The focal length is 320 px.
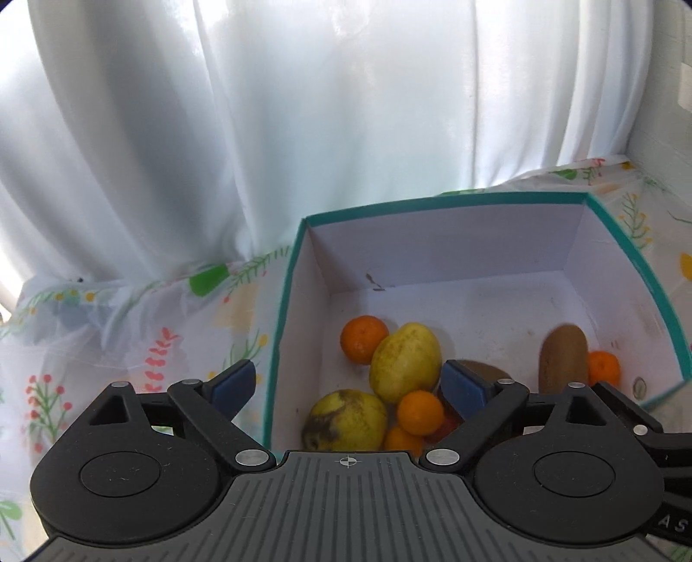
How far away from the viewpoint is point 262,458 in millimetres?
61

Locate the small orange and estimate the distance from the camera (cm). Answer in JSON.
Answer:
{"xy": [421, 412], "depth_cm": 21.1}

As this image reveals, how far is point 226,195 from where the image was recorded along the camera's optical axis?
0.356 meters

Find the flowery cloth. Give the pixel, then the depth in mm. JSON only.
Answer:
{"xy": [130, 329], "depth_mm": 357}

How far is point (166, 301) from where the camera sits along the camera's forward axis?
38.2cm

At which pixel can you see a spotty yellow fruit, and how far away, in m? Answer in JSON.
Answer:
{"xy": [346, 422], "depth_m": 0.208}

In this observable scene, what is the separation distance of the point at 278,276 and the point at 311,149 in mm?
160

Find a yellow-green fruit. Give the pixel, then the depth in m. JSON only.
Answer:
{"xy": [405, 362], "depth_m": 0.231}

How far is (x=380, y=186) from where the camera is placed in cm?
41.5

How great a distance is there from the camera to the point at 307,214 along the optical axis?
40.8 cm

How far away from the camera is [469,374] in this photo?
4.56 inches

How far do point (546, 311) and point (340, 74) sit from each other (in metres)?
0.329

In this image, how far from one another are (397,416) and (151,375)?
28.8 cm

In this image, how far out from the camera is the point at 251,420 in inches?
10.86

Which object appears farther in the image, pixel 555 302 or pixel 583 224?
pixel 555 302

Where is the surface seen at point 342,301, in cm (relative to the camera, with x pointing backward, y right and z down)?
(-35.3, -0.4, 1.8)

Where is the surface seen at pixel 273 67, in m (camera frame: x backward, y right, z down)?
(-0.257, -0.071, -0.211)

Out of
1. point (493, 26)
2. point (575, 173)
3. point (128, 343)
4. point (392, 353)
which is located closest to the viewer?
point (392, 353)

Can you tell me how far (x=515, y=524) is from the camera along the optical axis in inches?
1.51

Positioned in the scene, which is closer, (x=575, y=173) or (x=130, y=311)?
(x=130, y=311)

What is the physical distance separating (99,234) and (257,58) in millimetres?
293
